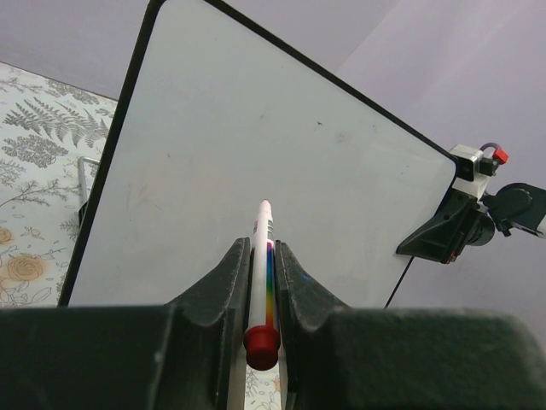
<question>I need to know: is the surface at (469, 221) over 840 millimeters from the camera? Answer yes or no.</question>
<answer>no</answer>
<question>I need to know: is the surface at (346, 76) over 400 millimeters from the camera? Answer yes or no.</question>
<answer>yes</answer>
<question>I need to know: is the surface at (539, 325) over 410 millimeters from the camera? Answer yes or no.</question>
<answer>yes</answer>
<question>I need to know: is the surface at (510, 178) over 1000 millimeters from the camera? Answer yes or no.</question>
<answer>no</answer>
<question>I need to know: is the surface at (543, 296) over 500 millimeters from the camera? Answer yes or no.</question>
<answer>yes</answer>
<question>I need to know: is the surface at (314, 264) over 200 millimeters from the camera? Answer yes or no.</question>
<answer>yes</answer>
